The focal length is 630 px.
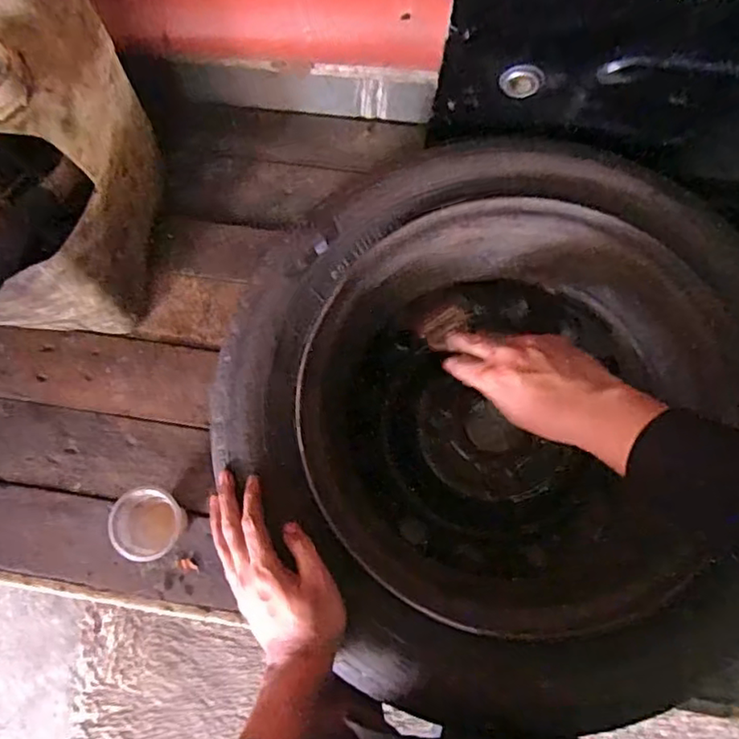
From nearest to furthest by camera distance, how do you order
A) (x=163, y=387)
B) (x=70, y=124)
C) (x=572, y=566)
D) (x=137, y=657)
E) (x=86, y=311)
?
(x=70, y=124), (x=572, y=566), (x=86, y=311), (x=163, y=387), (x=137, y=657)

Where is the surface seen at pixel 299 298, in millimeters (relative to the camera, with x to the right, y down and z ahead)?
(-67, -63, 577)

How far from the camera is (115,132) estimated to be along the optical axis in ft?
1.968

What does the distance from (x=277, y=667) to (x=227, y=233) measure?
506 mm

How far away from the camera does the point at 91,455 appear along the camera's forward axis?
0.694 metres

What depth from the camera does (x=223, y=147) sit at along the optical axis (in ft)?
2.568

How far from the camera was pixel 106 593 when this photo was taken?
649 millimetres

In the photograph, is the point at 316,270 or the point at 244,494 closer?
the point at 244,494

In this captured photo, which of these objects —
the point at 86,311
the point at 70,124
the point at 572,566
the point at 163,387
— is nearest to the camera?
the point at 70,124

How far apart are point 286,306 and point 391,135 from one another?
14.00 inches

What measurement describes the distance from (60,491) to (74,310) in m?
0.209

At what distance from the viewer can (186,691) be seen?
1.210 metres

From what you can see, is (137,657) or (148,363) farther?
(137,657)

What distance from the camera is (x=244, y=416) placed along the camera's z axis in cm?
54.7

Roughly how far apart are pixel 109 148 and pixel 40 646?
1.127 meters

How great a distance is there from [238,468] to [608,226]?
0.400m

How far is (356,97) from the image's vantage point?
80.3 cm

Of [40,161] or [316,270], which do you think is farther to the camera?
[40,161]

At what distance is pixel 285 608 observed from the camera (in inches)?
18.75

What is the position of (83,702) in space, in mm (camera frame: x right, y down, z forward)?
(-583, 674, 1184)

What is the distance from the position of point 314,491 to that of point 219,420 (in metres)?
0.110

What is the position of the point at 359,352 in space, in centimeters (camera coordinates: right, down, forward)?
(-1.3, -1.4, 59.7)

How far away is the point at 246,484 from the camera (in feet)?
1.718
